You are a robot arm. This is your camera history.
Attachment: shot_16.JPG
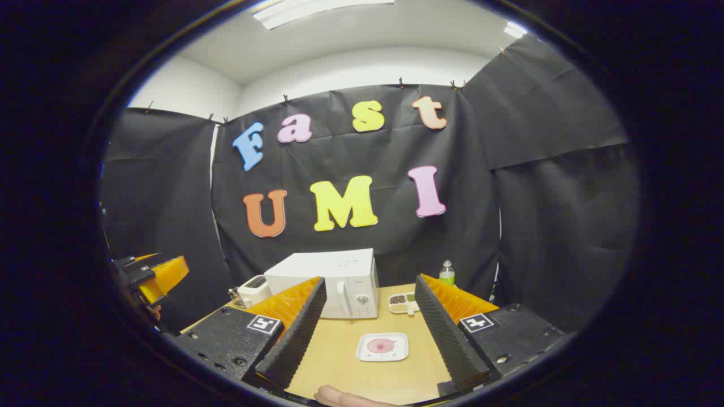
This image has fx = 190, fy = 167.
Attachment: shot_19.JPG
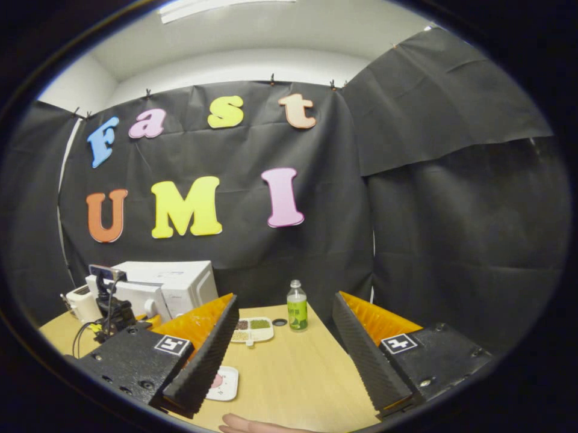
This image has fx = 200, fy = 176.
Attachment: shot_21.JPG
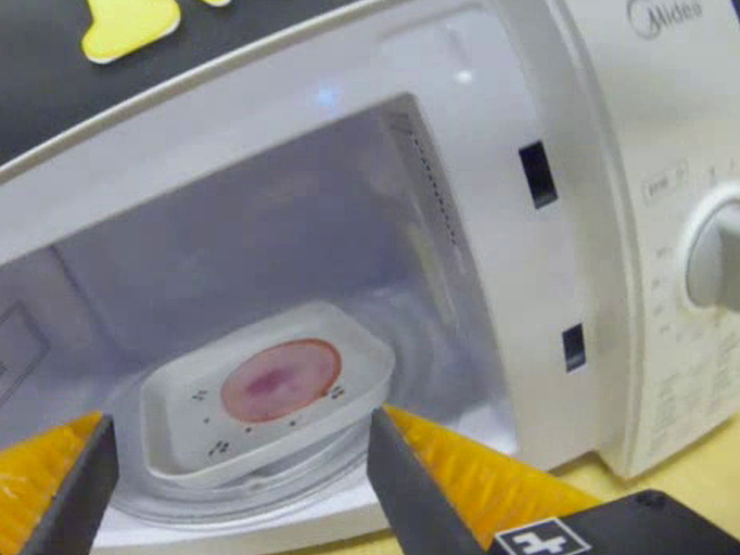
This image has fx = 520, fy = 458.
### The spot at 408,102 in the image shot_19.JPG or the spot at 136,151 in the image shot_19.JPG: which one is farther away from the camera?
spot at 136,151 in the image shot_19.JPG

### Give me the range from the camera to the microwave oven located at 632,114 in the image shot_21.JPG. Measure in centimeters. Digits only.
13.0

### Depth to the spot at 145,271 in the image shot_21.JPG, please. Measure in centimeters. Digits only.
47.4

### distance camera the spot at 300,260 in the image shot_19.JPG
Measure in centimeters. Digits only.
94.1

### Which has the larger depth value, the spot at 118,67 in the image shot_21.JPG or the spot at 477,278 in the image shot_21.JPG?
spot at 118,67 in the image shot_21.JPG

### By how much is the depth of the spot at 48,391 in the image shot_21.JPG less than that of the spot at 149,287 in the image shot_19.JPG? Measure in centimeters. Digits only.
8.0

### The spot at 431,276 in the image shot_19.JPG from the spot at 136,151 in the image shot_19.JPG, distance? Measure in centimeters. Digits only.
160.9

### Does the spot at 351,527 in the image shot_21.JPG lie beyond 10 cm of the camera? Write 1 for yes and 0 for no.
1

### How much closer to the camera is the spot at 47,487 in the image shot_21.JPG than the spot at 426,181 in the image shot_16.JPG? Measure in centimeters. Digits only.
91.9

